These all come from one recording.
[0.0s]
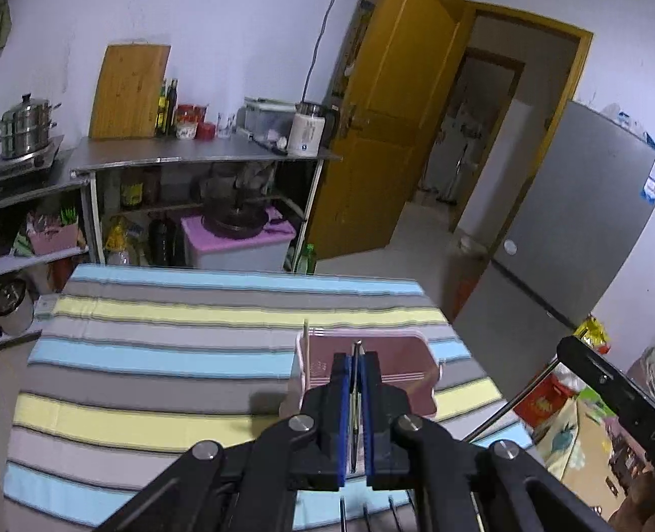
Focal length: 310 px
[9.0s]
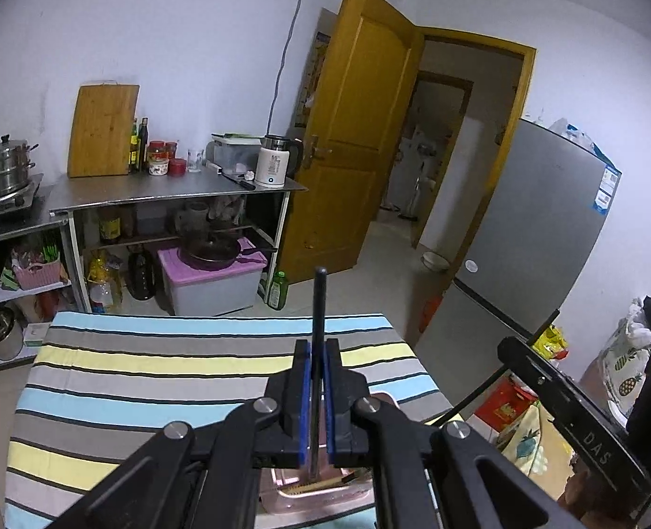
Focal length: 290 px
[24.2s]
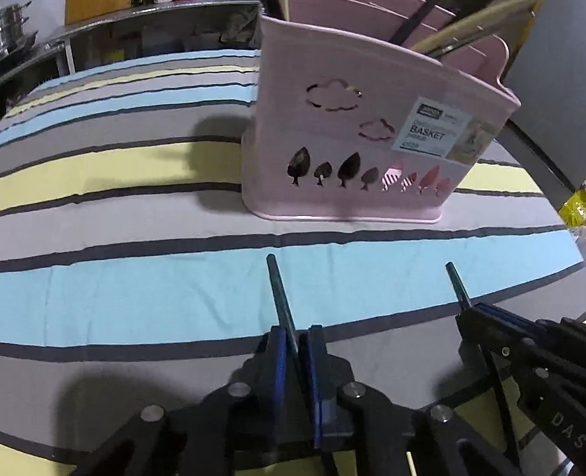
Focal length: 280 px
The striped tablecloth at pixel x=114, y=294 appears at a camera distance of 11.7 cm.
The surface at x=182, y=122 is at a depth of 20.7 cm.
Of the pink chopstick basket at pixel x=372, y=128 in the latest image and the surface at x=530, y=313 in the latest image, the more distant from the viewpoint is the surface at x=530, y=313 in the latest image.
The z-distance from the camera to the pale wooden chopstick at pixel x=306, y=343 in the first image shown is 28.5 cm.
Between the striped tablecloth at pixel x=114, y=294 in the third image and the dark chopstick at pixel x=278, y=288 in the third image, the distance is 8.3 cm.
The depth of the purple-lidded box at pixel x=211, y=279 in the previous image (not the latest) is 129.7 cm.
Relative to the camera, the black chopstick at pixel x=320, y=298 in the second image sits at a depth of 12.3 cm.
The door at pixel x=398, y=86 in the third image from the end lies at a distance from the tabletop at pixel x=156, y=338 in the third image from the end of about 168.6 cm.
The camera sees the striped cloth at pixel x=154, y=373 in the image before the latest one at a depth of 37.7 cm.
